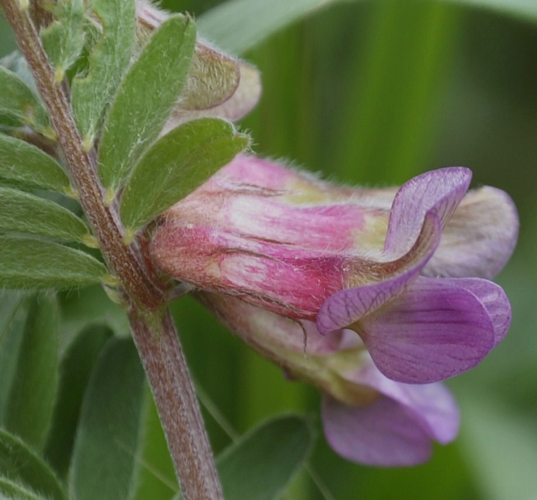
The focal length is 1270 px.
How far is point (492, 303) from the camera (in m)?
0.07
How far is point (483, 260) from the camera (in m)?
0.08
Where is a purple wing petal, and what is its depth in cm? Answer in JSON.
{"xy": [428, 332], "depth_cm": 6.5}
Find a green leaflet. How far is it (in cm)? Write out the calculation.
Location: (146, 99)
Edge pixels: (107, 197), (186, 17)
Apparent size = √((186 − 107)² + (197 − 17)²) = 197 px
Actual size ≈ 1.0 cm
Depth = focal length × actual size ÷ apparent size = 1270 × 1.0 ÷ 197 = 6.4 cm
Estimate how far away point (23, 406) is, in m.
0.08
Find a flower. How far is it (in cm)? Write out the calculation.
Location: (352, 287)
Edge pixels: (177, 205), (483, 354)
Apparent size = √((483 − 177)² + (354 − 205)²) = 340 px
Actual size ≈ 1.9 cm
Depth = focal length × actual size ÷ apparent size = 1270 × 1.9 ÷ 340 = 7.1 cm
